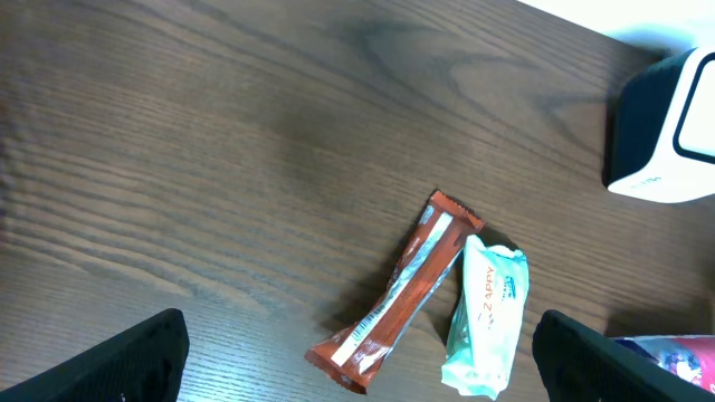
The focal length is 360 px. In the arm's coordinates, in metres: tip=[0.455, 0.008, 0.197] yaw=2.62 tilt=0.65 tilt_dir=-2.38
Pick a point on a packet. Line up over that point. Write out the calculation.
Packet: at (349, 356)
Spot straight below the gripper: (305, 284)
Gap right in the picture ≈ 0.030 m
Gap up in the picture ≈ -0.048 m
Picture right, in the arm's axes = (cos(yaw), sin(yaw)) = (cos(2.62), sin(2.62)) = (-0.867, 0.498)
Picture up, in the arm's axes = (-sin(yaw), cos(yaw)) = (-0.498, -0.867)
Move = gap right × picture right + gap up × picture up = 0.030 × (-0.867, 0.498) + (-0.048) × (-0.498, -0.867) = (-0.002, 0.057) m
New position = tip + move = (0.455, 0.008) + (-0.002, 0.057) = (0.453, 0.065) m
Length of the move = √((-0.002)² + 0.057²) = 0.057 m
Lined up already (within 0.02 m)? 0.057 ≥ 0.02, so no
